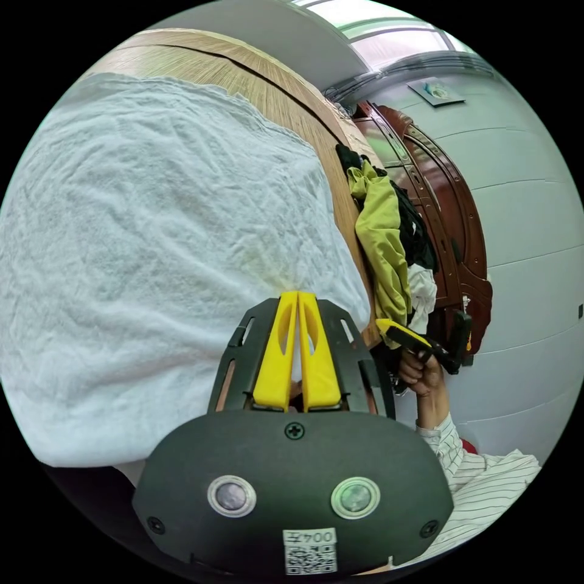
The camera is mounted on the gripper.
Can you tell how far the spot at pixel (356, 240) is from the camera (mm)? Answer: 466
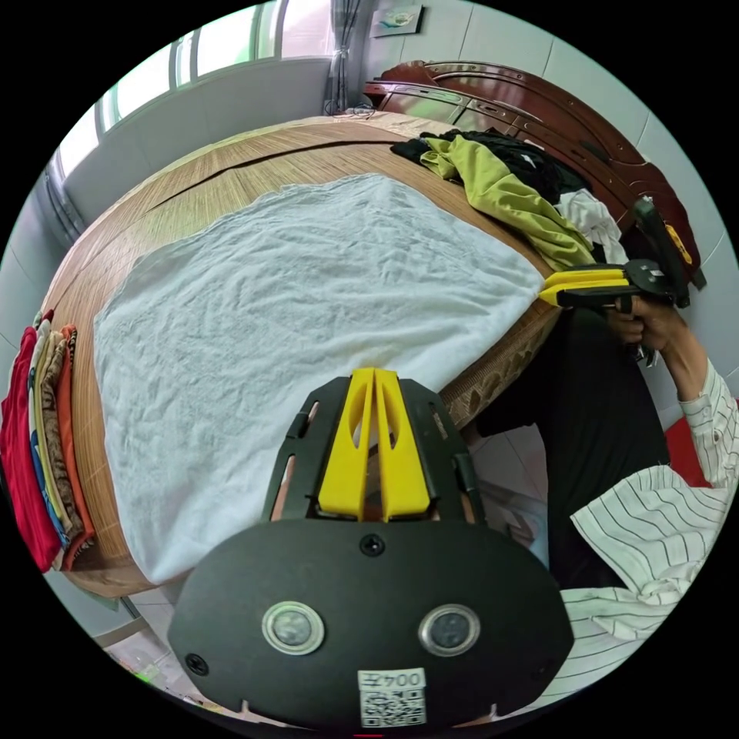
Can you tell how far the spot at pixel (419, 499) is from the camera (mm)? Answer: 62
